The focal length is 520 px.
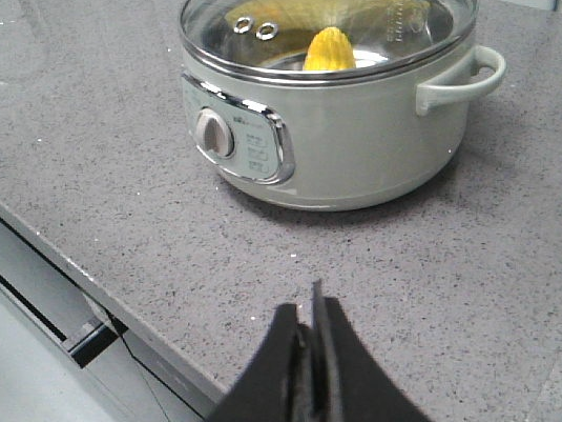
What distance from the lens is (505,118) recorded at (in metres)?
0.51

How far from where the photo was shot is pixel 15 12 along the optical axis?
82.9 centimetres

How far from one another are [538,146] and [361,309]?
24.8cm

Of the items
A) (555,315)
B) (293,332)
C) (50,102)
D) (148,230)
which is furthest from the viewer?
(50,102)

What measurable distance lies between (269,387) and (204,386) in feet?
0.95

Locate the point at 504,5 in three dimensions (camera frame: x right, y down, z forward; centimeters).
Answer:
(30.1, -27.6, 68.6)

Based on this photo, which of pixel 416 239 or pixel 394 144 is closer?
pixel 394 144

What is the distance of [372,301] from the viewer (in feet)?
1.22

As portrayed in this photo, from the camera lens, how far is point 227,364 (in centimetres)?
34.8

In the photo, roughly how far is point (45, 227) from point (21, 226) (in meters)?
0.03

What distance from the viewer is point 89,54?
699 millimetres

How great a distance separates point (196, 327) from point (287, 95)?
0.17 meters

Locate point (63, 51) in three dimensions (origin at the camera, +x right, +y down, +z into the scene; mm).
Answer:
(-295, -217, 714)

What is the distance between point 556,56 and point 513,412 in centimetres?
44.3

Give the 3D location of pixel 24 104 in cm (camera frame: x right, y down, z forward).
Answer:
(-29.9, -12.4, 61.9)

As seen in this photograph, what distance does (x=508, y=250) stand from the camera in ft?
1.28

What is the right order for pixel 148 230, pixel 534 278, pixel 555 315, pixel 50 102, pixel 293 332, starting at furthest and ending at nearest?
pixel 50 102, pixel 148 230, pixel 534 278, pixel 555 315, pixel 293 332

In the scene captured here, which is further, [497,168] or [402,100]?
[497,168]

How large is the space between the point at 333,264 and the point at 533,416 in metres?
0.16

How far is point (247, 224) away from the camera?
44.0 cm

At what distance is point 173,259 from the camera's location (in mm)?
421

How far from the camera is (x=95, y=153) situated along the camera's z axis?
0.54 m

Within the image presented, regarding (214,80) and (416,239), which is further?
(416,239)
